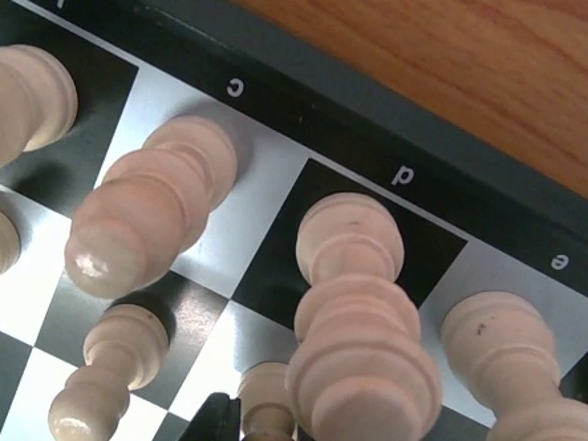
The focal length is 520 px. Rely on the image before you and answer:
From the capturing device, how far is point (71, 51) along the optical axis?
3.33 inches

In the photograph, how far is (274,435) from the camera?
87mm

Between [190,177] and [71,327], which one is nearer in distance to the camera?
[190,177]

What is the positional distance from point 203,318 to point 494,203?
0.057 meters

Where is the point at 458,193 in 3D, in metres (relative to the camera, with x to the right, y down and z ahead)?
(0.028, -0.005, 0.089)

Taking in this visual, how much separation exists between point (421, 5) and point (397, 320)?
6.3cm

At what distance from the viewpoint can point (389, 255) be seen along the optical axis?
79 millimetres

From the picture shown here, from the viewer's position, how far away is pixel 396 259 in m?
0.084

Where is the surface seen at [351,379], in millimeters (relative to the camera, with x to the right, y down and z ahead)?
(5, 15, 49)

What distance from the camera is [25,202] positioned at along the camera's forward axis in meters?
0.095

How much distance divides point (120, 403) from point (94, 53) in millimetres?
58

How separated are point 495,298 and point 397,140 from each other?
0.109 feet

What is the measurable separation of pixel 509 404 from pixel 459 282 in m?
0.026

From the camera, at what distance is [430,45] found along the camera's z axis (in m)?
0.097

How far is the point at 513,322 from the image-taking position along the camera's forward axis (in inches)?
3.42

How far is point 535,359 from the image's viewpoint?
81 millimetres

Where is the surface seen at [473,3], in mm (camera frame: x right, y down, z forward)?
(32, -38, 95)

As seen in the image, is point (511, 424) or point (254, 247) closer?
point (511, 424)

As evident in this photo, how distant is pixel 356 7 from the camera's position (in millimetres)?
96

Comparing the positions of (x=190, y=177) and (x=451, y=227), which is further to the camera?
(x=451, y=227)

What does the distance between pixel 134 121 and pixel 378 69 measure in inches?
1.81
